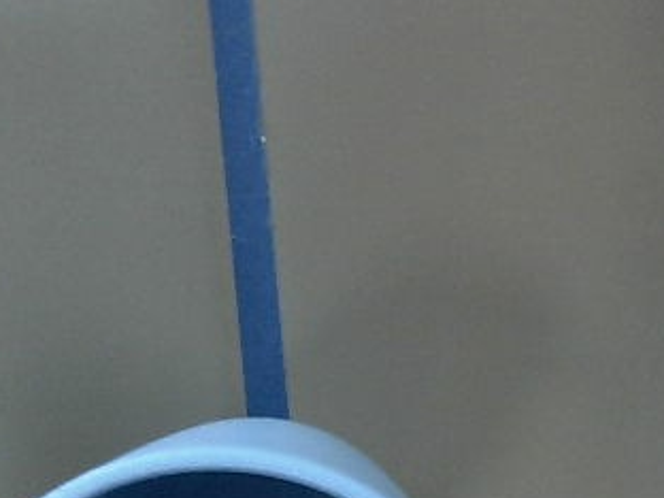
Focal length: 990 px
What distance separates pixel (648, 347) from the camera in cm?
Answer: ~23.3 centimeters.
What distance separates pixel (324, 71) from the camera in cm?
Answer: ~23.6 centimeters.
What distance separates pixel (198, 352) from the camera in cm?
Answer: ~23.4 centimeters.
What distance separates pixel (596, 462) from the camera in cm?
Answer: ~23.2 centimeters.
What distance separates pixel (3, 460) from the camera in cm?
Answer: ~23.3 centimeters.
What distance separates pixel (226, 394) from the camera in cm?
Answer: ~23.3 centimeters.
